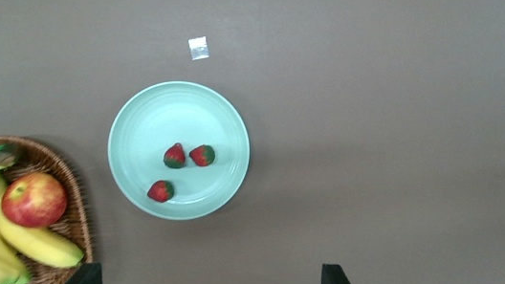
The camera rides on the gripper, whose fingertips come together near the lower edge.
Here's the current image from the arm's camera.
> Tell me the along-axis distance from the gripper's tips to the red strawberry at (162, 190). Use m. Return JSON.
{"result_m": 0.353}
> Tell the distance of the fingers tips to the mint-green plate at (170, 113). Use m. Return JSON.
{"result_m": 0.388}
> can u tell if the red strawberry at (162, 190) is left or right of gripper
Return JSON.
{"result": "left"}
